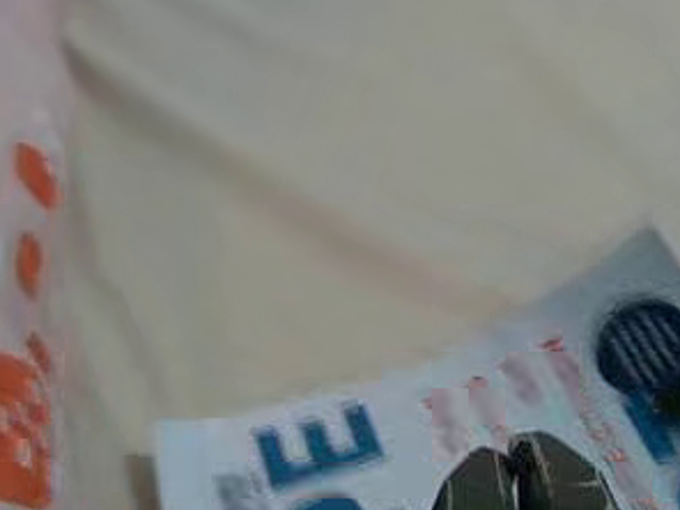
(1) Which is farther away in this picture, point (396, 269) or point (79, 396)?
Solution: point (396, 269)
(2) the depth at point (334, 433)? I need it in centimetres. No need to be exact. Number only.
Solution: 33
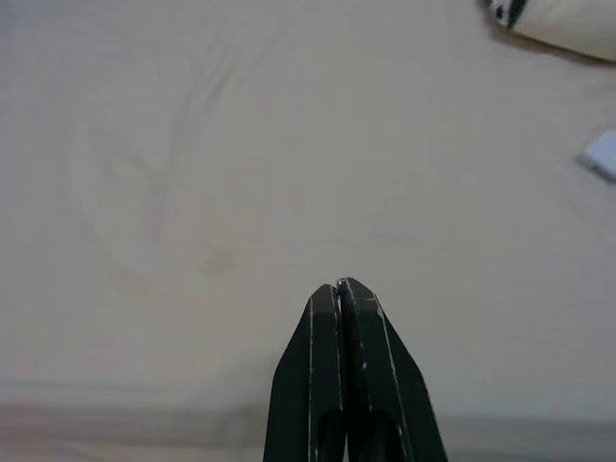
(3) Which is farther away in this picture, point (517, 164) or point (163, 141)?
Solution: point (163, 141)
(4) the depth at point (400, 245)? I need it in centimetres. No need to be exact. Number only.
Solution: 32
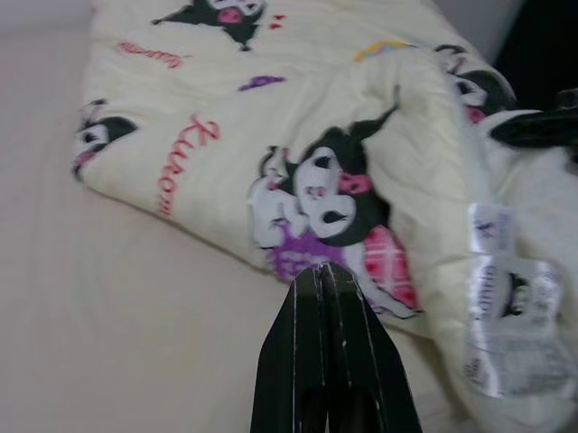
(5) Which is farther away in this picture, point (391, 371) or point (98, 258)?
Solution: point (98, 258)
(6) the depth at point (357, 76)? I need it in centimetres. No need to be exact. Number only.
Solution: 48
